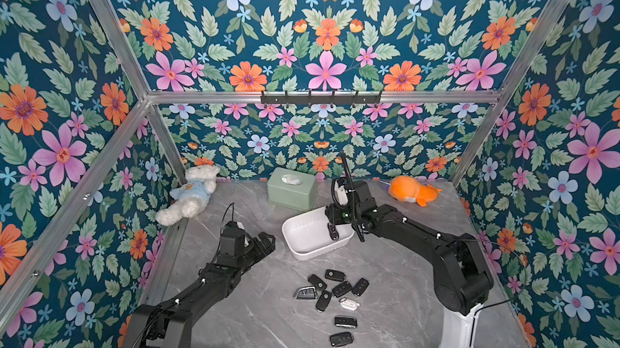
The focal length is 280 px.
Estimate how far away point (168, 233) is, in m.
1.114
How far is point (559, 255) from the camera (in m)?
0.767
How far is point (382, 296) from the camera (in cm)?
90.2
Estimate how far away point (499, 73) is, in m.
0.902
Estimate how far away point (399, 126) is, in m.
1.062
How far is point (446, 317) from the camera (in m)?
0.591
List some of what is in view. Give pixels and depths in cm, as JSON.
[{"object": "black VW car key", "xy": [323, 301], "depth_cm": 88.8}, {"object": "white car key", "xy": [351, 305], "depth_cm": 87.5}, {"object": "black car key", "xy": [343, 321], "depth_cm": 83.8}, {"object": "black car key bottom", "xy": [342, 338], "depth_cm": 80.7}, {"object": "black car key", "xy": [360, 287], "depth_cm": 90.9}, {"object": "green tissue box", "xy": [287, 188], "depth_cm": 108.6}]
